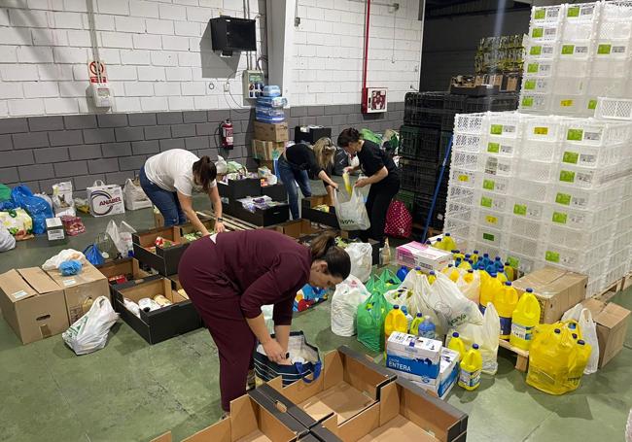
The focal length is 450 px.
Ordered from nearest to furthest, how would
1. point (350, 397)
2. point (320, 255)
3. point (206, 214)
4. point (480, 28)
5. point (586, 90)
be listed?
point (320, 255) < point (350, 397) < point (586, 90) < point (206, 214) < point (480, 28)

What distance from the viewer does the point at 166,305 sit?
338 centimetres

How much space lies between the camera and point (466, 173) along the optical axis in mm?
3771

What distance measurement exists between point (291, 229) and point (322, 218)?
35 cm

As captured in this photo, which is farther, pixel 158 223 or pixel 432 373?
pixel 158 223

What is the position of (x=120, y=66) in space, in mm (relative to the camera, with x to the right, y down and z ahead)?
(-2658, -2098, 6070)

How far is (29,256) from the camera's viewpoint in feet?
15.1

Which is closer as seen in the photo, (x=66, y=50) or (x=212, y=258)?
(x=212, y=258)

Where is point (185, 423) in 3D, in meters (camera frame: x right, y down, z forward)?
(-0.70, 1.09, 2.40)

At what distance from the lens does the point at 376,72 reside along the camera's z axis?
9062 mm

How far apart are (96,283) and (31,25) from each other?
12.9 ft

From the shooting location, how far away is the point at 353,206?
4.26 metres

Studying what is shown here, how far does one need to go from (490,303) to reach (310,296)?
1456 mm

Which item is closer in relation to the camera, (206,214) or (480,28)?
(206,214)

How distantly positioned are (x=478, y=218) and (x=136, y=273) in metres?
2.97

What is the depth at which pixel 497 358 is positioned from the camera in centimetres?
296

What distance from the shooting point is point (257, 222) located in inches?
192

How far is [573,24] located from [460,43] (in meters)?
10.4

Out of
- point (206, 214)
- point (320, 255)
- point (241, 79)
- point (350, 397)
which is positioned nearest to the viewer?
point (320, 255)

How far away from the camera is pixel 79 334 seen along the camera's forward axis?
2.98 m

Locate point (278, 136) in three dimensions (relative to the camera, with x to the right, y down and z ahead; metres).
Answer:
(-0.61, -1.38, 7.32)

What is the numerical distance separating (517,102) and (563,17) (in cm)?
133

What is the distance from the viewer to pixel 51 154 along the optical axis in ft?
19.1
